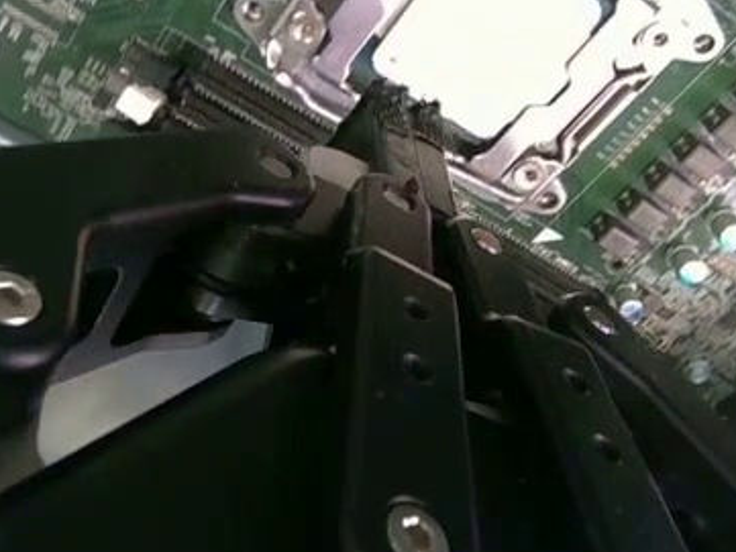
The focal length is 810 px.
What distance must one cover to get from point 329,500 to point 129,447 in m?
0.017

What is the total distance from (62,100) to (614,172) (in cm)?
14.7

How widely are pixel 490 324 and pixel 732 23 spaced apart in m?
0.130

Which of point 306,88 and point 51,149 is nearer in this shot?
point 51,149

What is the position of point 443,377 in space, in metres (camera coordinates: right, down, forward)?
(0.008, 0.010, 0.085)

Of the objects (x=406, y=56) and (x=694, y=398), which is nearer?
(x=694, y=398)

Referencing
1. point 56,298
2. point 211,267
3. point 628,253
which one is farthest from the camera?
point 628,253

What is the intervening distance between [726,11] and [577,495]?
0.500 ft

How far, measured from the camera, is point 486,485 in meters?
0.084

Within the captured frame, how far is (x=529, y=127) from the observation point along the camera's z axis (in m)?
0.201

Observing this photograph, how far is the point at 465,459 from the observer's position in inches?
2.98

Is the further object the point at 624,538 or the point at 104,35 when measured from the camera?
the point at 104,35

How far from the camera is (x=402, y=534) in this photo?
0.065 metres

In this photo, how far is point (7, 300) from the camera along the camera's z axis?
69 mm

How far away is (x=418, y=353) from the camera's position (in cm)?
8.7

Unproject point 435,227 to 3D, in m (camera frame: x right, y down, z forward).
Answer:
(0.011, -0.008, 0.129)

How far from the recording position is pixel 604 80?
0.637ft

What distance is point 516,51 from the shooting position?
0.615 feet

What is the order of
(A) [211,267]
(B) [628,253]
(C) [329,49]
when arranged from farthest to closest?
(B) [628,253], (C) [329,49], (A) [211,267]

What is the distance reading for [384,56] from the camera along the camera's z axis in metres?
0.188

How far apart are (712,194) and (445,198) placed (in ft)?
0.391

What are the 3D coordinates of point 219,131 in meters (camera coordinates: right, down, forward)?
(-0.020, -0.020, 0.109)

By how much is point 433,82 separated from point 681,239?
0.293 feet
